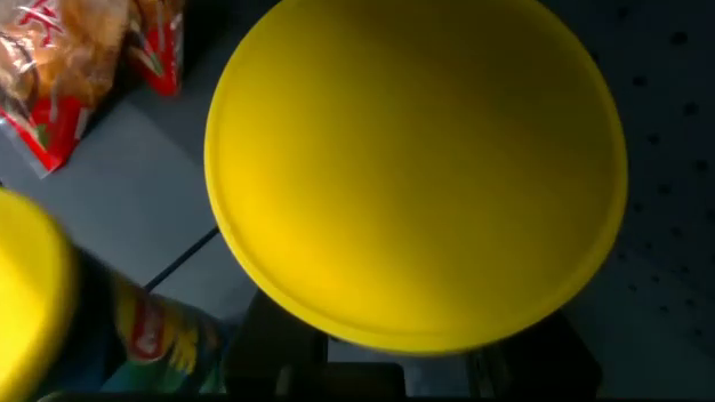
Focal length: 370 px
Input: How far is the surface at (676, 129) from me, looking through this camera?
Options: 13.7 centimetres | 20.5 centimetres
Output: 20.5 centimetres
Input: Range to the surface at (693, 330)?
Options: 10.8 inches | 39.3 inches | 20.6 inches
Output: 10.8 inches
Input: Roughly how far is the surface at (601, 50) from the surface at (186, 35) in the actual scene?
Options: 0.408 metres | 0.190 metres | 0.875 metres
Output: 0.408 metres
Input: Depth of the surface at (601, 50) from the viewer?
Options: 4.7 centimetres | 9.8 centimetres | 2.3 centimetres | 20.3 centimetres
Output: 20.3 centimetres
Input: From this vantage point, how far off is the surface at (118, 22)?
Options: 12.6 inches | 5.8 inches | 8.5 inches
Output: 12.6 inches
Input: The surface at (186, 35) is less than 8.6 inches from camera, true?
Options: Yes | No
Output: No
